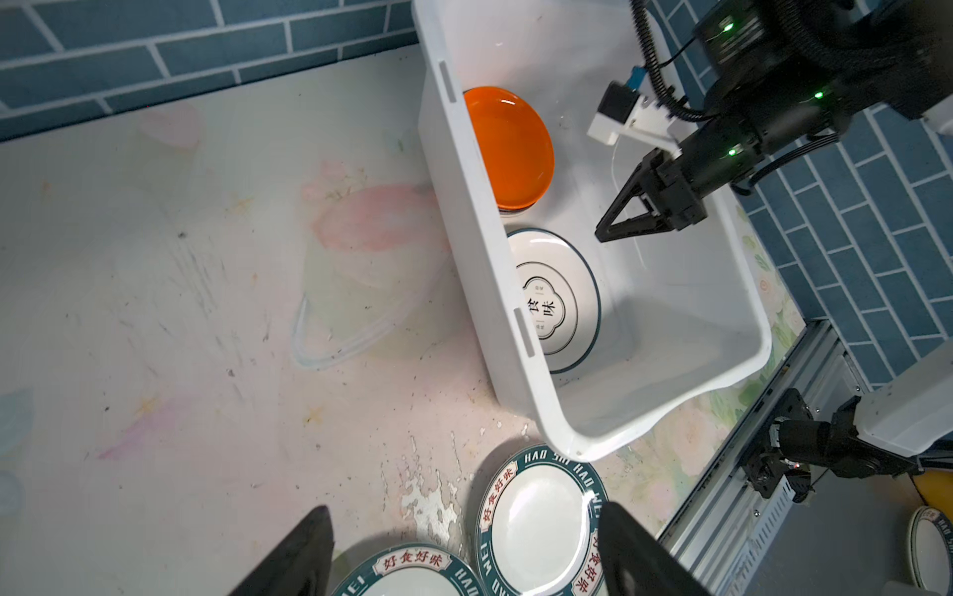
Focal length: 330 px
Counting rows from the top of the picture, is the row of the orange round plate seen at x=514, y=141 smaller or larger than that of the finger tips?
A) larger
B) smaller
B
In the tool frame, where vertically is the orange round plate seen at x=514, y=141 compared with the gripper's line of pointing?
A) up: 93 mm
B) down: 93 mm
A
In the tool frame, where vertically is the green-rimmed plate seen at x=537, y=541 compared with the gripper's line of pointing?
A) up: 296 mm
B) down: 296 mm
B
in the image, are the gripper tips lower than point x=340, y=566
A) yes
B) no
B
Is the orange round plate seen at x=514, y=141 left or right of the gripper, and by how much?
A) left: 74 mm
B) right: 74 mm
B
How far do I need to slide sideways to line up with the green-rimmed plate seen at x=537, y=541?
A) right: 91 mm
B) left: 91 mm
A
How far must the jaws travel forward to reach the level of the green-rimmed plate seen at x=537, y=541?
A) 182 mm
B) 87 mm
A
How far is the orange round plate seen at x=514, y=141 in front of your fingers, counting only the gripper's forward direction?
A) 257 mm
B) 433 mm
B
